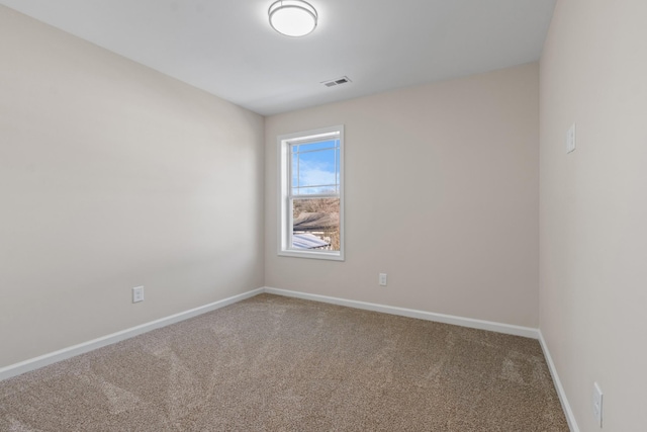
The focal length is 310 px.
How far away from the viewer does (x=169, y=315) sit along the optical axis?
3125 millimetres

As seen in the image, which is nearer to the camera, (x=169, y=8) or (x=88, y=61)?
(x=169, y=8)

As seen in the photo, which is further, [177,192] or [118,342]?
[177,192]

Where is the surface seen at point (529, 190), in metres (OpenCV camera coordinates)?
(1.84, -0.23, 2.76)

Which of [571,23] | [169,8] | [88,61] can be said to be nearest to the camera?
[571,23]

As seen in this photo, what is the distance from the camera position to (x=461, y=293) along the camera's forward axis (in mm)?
3064

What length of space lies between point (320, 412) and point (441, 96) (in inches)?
117

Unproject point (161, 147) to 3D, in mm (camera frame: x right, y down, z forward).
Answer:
(-1592, -675, 3035)

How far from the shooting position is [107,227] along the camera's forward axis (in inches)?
103

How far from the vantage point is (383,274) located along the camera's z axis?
3473 mm

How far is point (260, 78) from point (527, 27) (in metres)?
2.29

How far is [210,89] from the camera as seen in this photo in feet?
11.2

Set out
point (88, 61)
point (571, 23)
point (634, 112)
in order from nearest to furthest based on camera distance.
point (634, 112) < point (571, 23) < point (88, 61)

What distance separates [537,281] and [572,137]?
1.63 metres

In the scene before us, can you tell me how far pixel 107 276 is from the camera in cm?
261

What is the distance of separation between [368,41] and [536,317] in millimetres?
2764

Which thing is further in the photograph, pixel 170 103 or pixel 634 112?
pixel 170 103

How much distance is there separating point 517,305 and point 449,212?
1021mm

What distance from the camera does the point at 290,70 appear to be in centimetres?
294

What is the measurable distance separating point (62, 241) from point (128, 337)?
1.01m

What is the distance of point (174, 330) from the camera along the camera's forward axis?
2.95m

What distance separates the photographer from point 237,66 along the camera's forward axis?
2.87m

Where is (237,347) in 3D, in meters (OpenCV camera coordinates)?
(-0.72, 1.09, 2.57)
